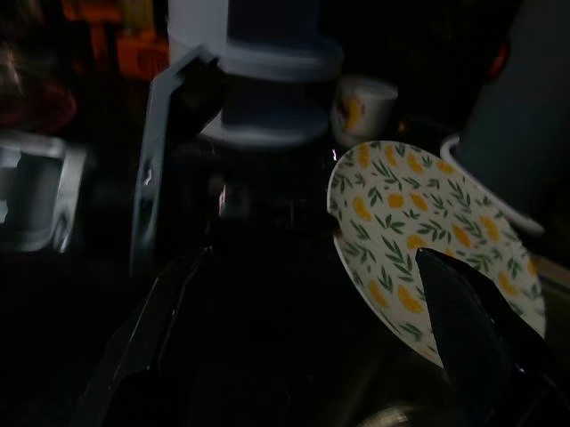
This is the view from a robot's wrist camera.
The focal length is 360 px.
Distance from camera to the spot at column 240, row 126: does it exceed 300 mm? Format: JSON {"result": true}
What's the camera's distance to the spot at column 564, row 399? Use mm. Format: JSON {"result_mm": 59}
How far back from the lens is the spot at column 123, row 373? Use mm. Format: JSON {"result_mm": 63}
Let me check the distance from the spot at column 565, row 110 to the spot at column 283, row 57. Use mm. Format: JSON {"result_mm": 283}
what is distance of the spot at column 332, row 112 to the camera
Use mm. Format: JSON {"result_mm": 515}
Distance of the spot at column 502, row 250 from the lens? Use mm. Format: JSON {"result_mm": 298}
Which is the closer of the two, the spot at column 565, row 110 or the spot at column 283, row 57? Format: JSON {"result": "spot at column 565, row 110"}
